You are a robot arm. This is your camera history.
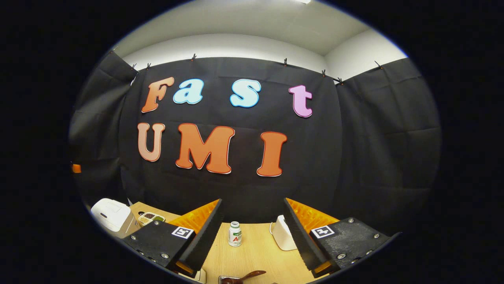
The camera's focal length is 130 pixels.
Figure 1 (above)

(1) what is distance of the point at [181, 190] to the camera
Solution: 27.3 in
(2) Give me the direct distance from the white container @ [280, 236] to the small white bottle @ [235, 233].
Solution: 8.2 in
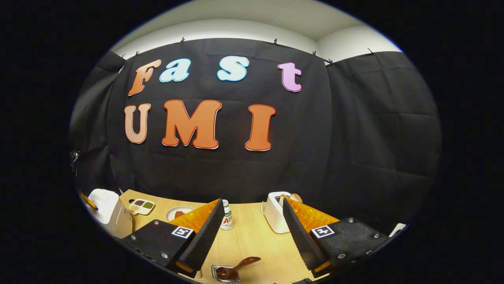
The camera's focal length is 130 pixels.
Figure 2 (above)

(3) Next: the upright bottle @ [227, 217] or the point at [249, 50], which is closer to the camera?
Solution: the upright bottle @ [227, 217]
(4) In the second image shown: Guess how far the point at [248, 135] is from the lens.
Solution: 28.7 in
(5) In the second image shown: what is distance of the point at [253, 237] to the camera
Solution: 16.1 in
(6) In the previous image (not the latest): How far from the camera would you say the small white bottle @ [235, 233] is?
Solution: 16.0 in
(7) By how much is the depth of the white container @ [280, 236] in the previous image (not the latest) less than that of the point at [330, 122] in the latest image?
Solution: 16.0 in
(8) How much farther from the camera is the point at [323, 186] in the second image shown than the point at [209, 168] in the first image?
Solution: 4.5 in
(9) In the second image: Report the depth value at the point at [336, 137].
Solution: 31.8 in
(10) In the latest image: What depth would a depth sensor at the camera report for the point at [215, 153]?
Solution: 27.8 in
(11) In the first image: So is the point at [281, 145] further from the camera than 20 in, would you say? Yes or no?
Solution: yes
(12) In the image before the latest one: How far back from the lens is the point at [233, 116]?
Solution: 29.0 in
